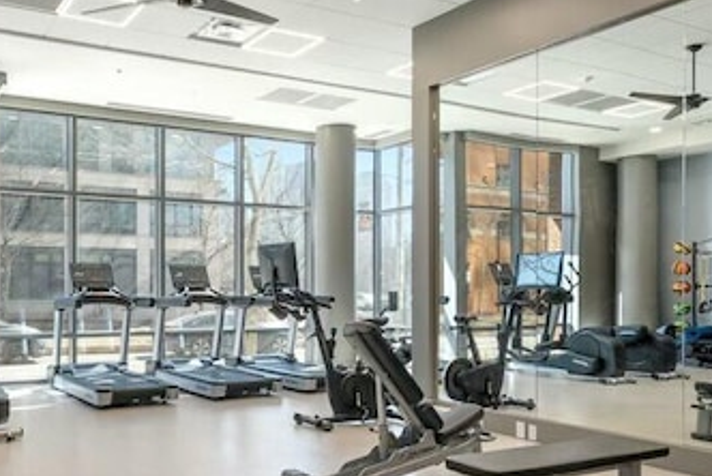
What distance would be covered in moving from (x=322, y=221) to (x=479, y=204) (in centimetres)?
358

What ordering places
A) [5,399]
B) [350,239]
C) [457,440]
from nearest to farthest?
[457,440] → [5,399] → [350,239]

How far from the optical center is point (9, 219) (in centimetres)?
965

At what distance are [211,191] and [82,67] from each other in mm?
3325

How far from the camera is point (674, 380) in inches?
316

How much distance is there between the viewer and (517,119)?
7934mm

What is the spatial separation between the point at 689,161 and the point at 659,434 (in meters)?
2.73

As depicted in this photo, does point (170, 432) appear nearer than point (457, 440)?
No

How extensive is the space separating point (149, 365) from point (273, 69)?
3.87 m

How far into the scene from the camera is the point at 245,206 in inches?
466

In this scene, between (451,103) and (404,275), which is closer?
(451,103)

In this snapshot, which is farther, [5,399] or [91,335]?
[91,335]

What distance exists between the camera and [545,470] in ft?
11.6

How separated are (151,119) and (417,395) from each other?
776cm

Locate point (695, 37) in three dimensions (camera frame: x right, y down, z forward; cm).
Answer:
(261, -153, 657)

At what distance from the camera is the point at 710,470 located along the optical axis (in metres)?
5.16

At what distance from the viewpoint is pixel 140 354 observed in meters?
10.7

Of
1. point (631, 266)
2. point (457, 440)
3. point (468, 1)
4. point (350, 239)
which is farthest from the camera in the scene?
point (350, 239)

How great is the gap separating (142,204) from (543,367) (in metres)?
5.97

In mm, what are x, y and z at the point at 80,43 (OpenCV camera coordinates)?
(-2901, -2040, 7825)

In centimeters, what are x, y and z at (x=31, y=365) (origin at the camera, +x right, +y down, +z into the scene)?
(-437, 170, 952)

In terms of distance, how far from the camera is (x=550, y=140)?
8.96 metres

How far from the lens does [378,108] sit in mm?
10946
